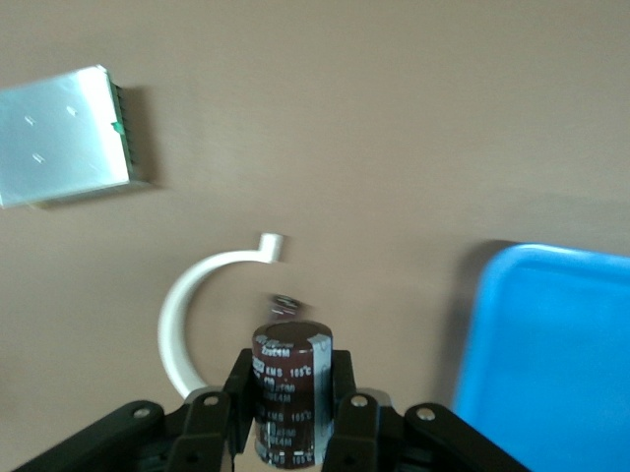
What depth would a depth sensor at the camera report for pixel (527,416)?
0.338 m.
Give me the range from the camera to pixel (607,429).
0.331 m.
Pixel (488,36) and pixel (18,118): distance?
0.411 m.
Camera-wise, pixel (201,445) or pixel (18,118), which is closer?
Pixel (201,445).
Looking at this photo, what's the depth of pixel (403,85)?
0.328 m.
